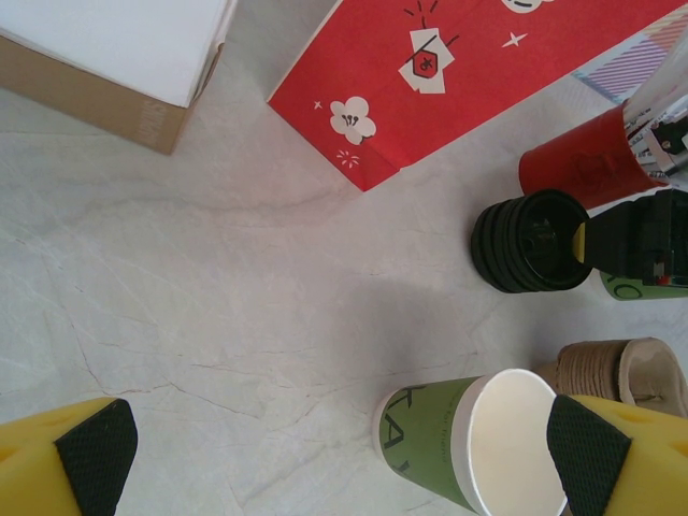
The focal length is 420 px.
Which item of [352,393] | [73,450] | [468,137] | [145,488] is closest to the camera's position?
[73,450]

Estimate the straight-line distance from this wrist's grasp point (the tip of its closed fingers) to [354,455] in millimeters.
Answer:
232

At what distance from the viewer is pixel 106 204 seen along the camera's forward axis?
0.845ft

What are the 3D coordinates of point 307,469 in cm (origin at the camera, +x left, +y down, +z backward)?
(2.0, 14.1, -28.1)

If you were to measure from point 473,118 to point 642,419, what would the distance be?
0.215 m

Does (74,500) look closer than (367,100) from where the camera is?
Yes

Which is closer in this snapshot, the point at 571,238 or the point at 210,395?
the point at 210,395

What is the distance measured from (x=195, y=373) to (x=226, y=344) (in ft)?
0.085

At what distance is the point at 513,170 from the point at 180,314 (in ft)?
1.297

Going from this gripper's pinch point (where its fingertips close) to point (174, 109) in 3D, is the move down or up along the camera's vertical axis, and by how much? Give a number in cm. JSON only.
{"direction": "up", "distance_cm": 12.0}

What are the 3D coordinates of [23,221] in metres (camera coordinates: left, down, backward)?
(0.176, -0.021, -0.234)

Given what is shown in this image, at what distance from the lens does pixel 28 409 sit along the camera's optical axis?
21.7 centimetres

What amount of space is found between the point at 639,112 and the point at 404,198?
0.224m

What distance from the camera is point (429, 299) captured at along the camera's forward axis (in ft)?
1.217

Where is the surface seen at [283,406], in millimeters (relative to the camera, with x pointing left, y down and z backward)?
(37, 99, -283)

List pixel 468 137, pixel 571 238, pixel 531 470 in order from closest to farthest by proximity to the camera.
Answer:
pixel 531 470 → pixel 571 238 → pixel 468 137

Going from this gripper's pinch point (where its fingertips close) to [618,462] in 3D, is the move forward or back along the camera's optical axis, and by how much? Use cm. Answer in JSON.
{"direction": "back", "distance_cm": 2.1}

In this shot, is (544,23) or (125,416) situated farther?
(544,23)

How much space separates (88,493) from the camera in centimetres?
7.8

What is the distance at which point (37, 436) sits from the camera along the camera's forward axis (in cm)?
7.1

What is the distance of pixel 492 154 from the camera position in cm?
47.0

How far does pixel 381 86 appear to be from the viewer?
0.887 ft

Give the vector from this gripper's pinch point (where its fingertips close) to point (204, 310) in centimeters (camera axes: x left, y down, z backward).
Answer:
(8.7, -0.2, -17.9)

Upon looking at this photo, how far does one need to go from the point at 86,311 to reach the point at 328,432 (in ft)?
0.570

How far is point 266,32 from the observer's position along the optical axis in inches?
13.81

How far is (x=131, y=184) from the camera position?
268 mm

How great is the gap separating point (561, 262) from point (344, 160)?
0.226m
